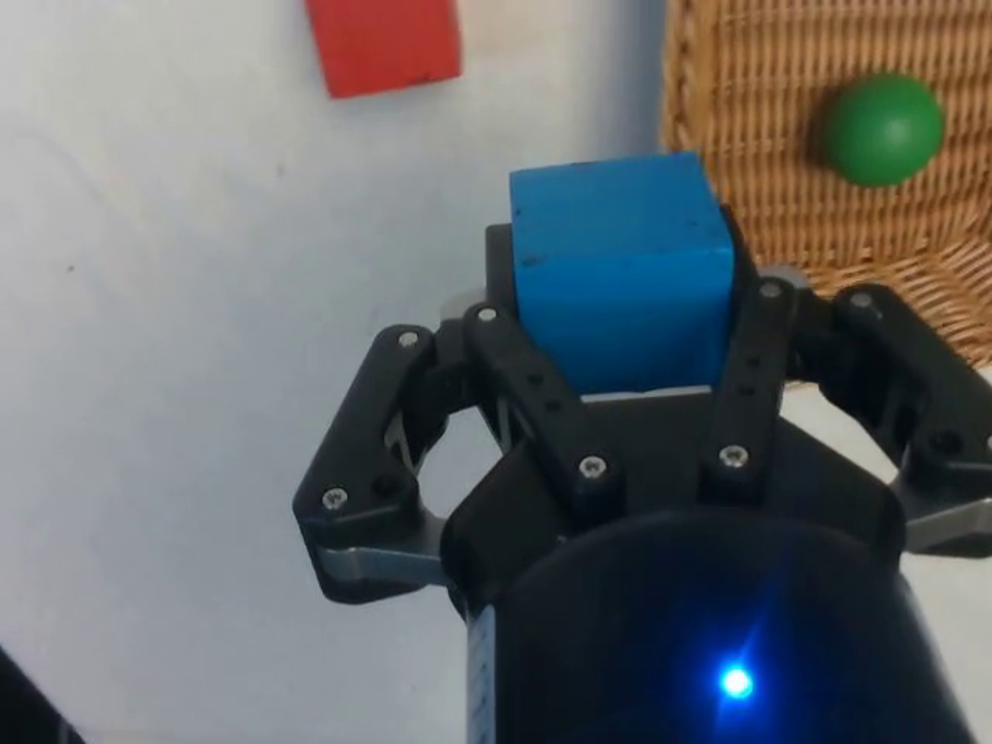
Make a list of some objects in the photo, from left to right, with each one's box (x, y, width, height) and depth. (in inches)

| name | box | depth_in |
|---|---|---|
| red block | [307, 0, 155, 98] | 13.1 |
| wicker basket | [662, 0, 330, 366] | 15.0 |
| green ball | [825, 74, 119, 114] | 13.7 |

